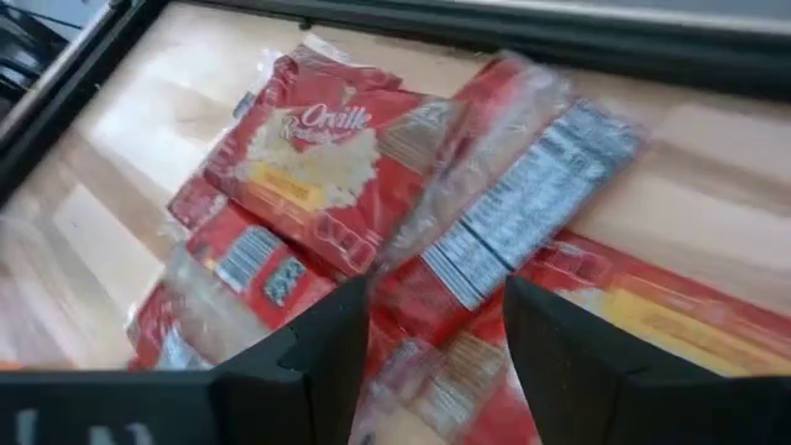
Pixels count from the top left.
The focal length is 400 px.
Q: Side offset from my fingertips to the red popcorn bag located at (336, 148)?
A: 5 centimeters to the left
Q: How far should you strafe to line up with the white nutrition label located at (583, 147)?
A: 7 centimeters to the right
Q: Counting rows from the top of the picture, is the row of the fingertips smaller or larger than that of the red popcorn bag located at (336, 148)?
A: Larger
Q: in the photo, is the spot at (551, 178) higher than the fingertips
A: Yes
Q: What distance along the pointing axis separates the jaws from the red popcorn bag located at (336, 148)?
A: 13 centimeters
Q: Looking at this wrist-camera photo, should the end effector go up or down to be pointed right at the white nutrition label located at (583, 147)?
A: Up
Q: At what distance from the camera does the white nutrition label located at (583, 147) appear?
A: 18 centimeters
